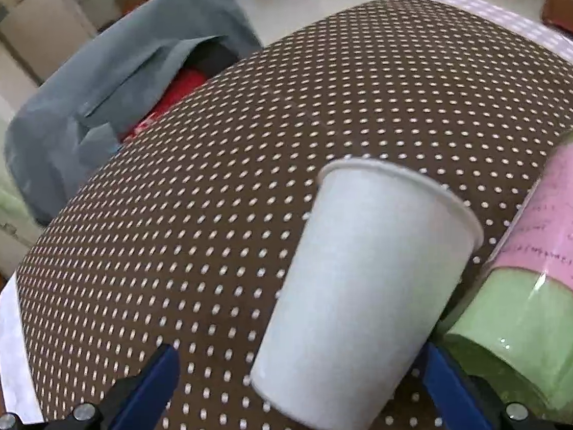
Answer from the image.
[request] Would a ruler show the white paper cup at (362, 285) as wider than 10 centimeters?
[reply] no
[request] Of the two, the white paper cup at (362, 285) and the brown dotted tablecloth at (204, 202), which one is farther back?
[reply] the brown dotted tablecloth
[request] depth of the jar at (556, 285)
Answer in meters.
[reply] 0.075 meters
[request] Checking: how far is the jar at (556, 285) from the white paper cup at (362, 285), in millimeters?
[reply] 67 millimeters
